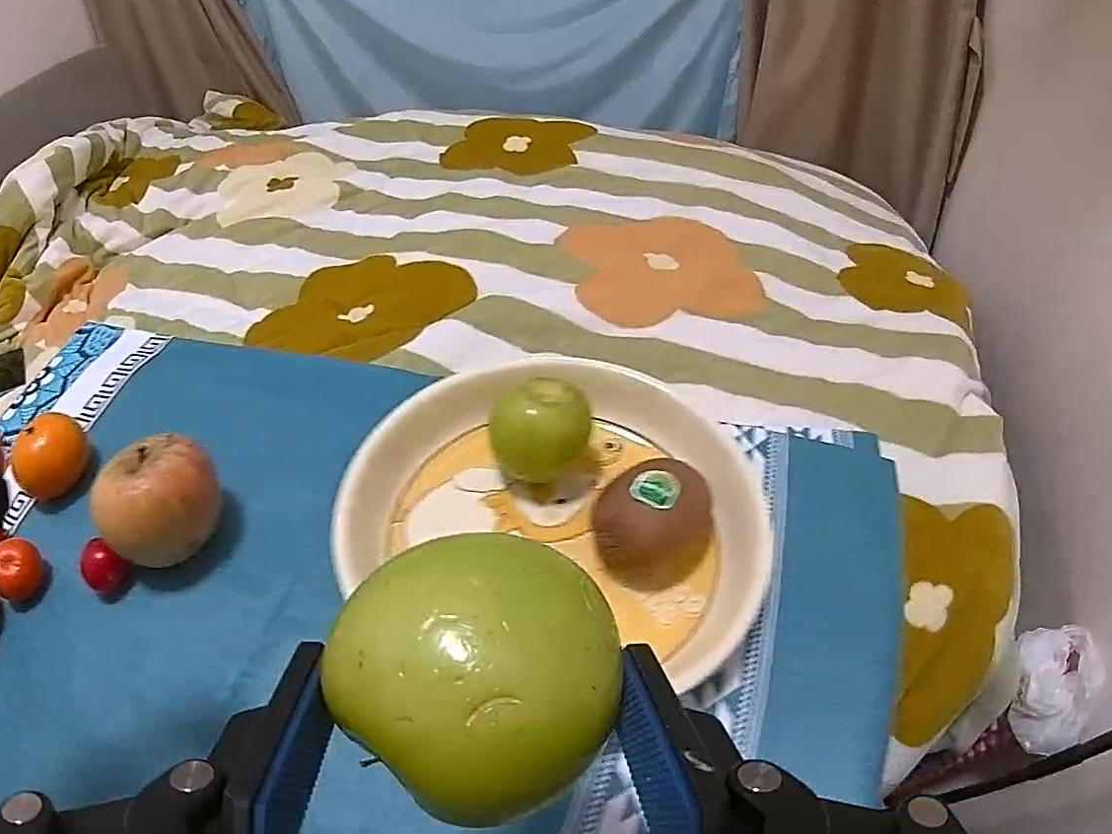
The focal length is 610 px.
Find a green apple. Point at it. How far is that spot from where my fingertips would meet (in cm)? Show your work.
Where the fingertips would meet: pixel (474, 673), depth ≈ 12.9 cm
Green apple: pixel (471, 661), depth ≈ 9.0 cm
Ahead = object depth - fingertip depth = 9.0 - 12.9 = -3.9 cm
Right of the fingertips ≈ -0.1 cm
Down from the fingertips ≈ -1.3 cm
Total distance = √(ahead² + right² + down²) = √((-3.9)² + (-0.1)² + (-1.3)²) = 4.1 cm
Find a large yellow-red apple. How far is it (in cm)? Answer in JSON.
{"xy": [154, 497], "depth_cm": 26.7}
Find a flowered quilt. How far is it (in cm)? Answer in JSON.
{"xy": [433, 243], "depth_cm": 80.9}
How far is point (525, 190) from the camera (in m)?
0.893
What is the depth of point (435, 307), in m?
0.721
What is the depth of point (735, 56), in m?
1.023
